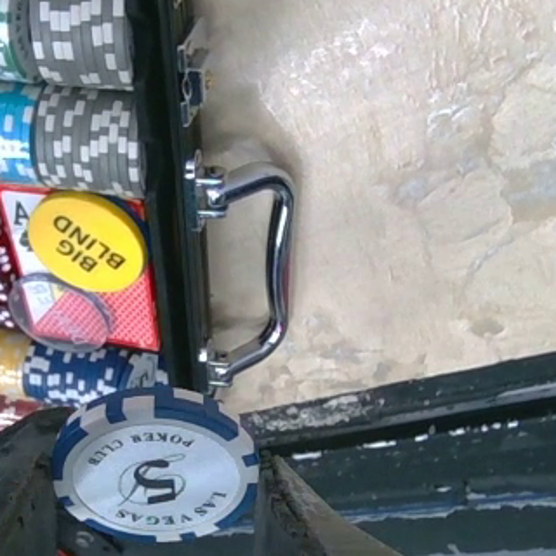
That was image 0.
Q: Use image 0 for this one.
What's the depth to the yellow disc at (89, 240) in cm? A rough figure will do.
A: 30
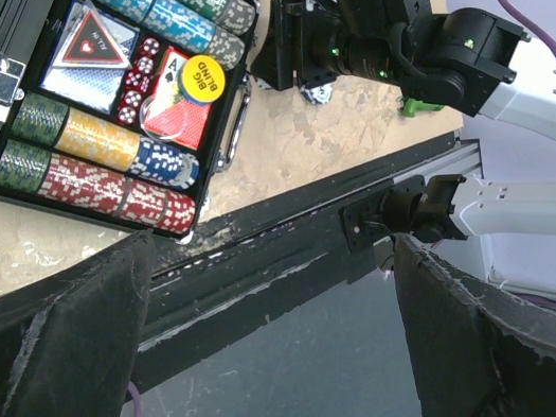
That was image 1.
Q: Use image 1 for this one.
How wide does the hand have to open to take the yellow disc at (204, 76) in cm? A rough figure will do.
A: 5
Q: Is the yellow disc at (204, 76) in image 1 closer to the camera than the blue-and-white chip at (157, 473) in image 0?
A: no
